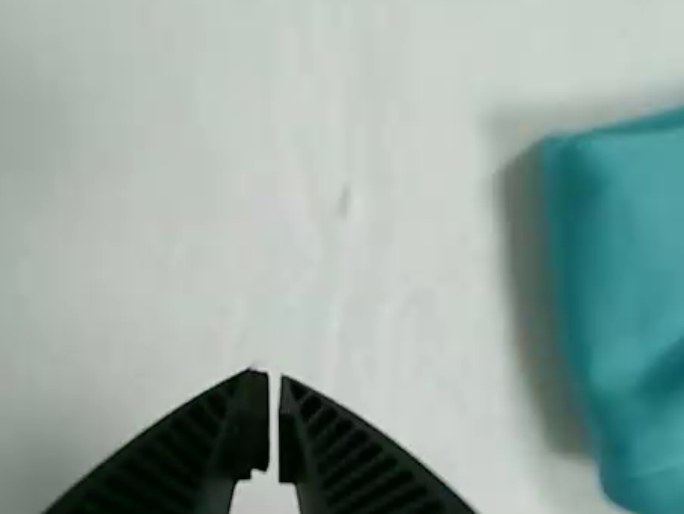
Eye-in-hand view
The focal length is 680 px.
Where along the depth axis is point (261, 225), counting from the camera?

It's about 233 millimetres away.

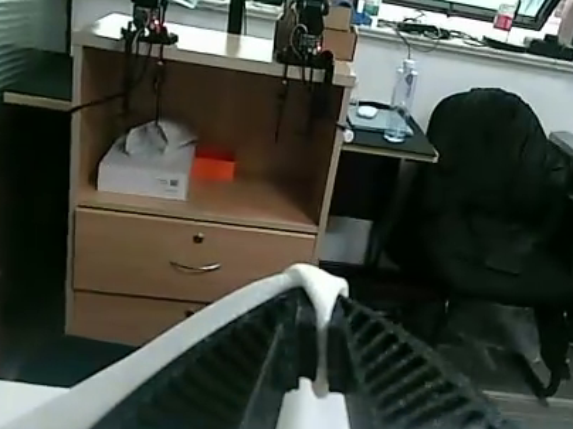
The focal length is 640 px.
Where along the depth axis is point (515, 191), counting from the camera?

It's about 1911 millimetres away.

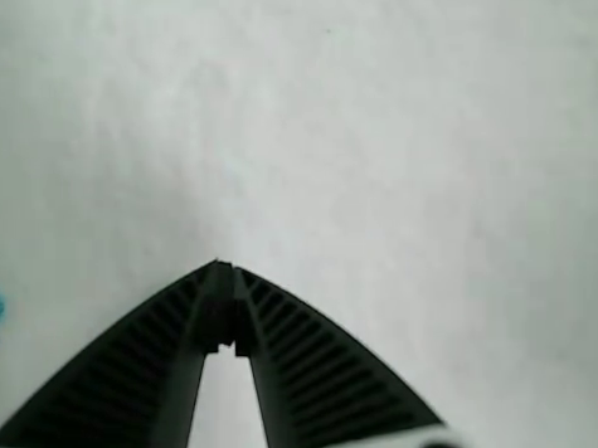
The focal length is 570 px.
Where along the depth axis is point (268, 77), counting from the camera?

It's about 137 millimetres away.

